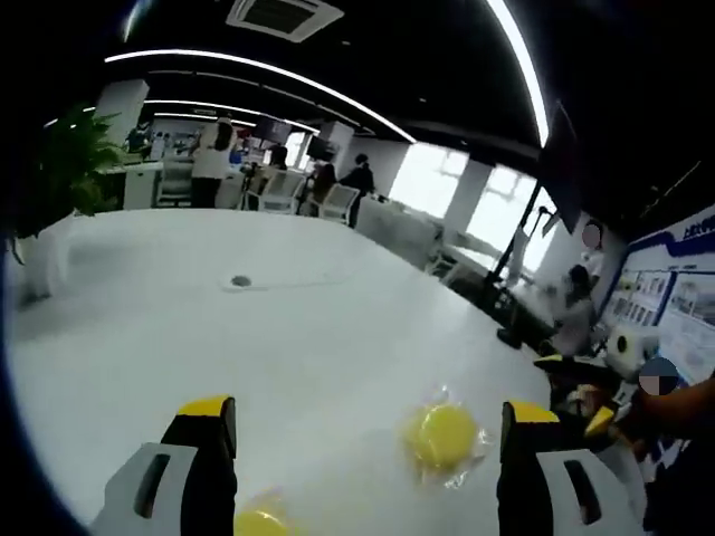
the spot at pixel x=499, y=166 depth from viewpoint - 383 cm
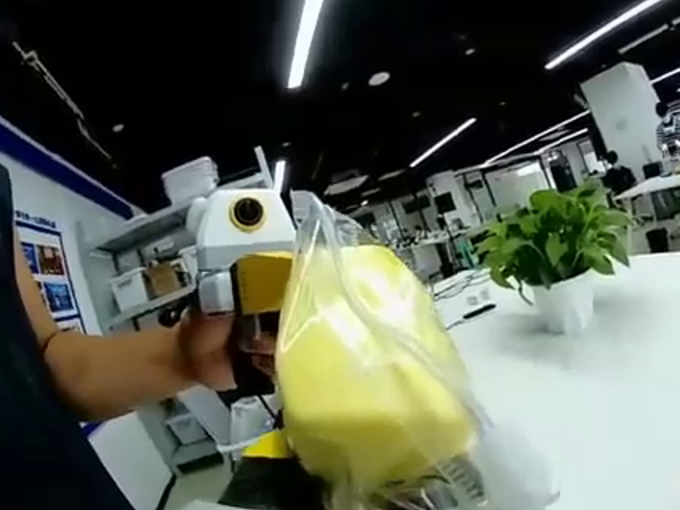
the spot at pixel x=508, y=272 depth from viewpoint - 68 cm
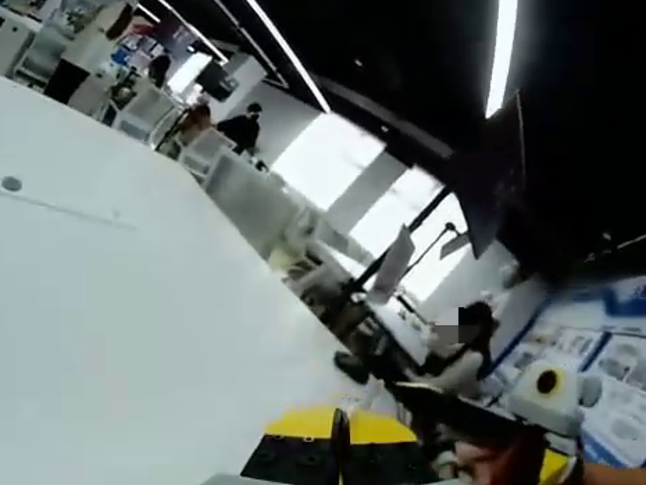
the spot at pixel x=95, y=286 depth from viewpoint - 26 cm
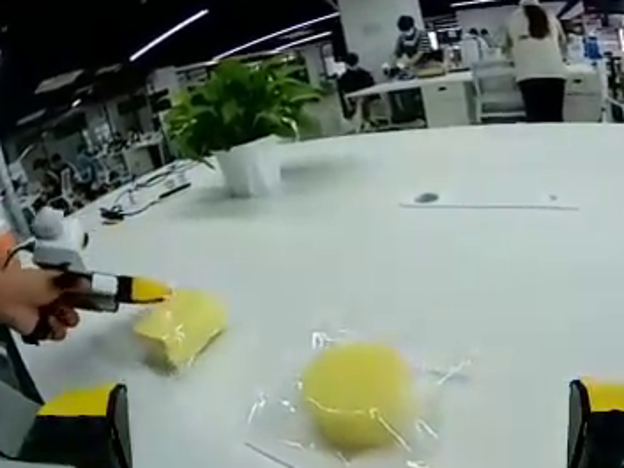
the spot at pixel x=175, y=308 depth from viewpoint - 40 cm
